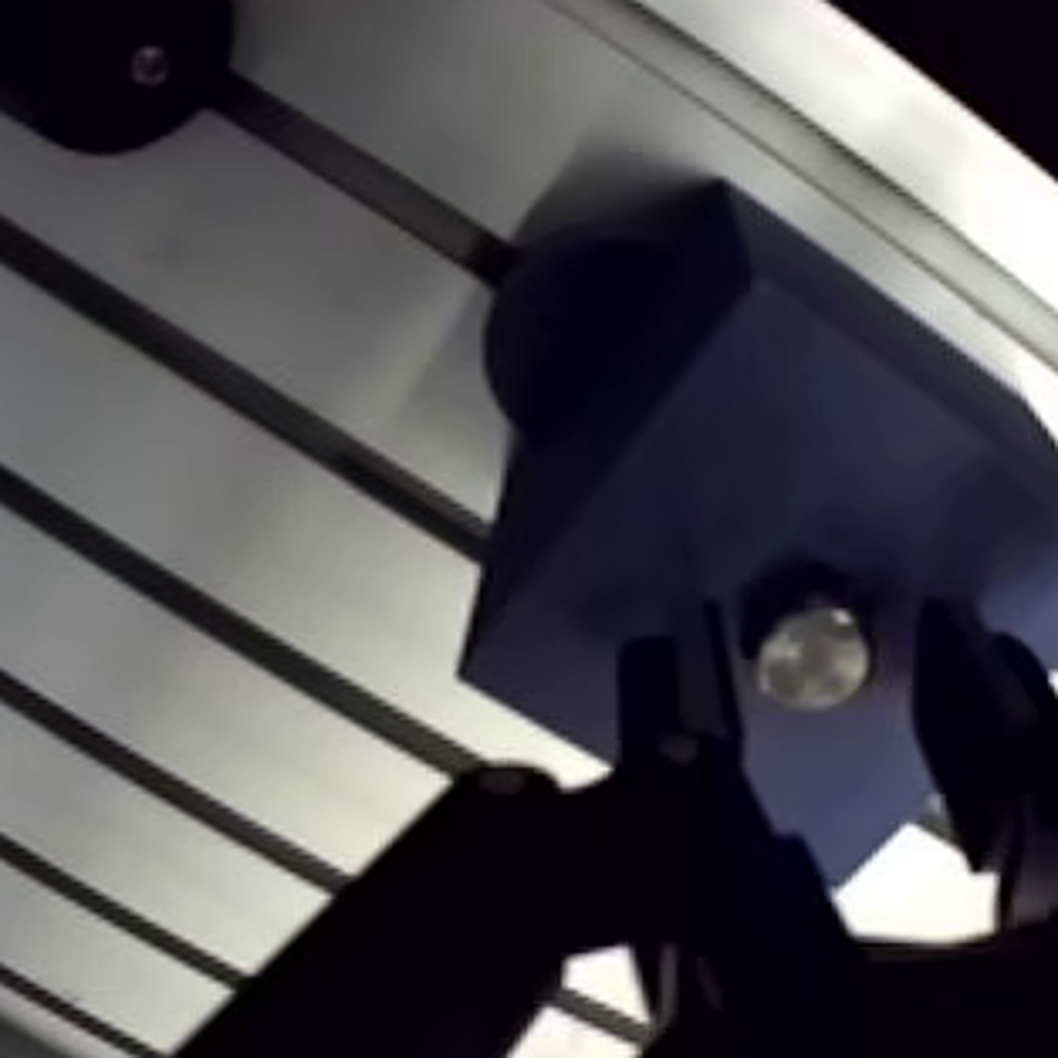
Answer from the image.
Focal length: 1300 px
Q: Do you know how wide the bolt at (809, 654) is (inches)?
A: 0.7
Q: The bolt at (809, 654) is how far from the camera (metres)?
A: 0.178
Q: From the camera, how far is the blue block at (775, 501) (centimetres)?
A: 17.6
